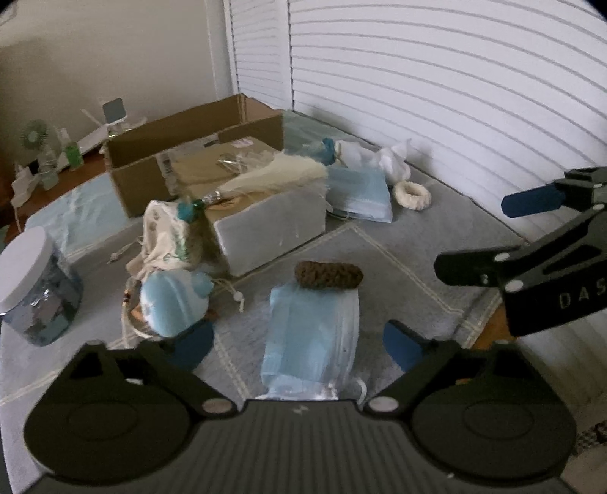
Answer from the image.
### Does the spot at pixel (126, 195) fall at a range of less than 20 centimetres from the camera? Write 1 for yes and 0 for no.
0

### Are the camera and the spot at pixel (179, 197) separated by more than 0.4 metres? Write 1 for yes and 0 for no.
0

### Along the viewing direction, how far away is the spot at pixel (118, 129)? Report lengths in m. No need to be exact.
0.63

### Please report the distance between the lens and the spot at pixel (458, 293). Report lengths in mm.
199

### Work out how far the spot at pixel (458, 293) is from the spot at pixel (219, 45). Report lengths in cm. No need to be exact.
102

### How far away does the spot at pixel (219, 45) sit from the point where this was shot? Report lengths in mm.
753

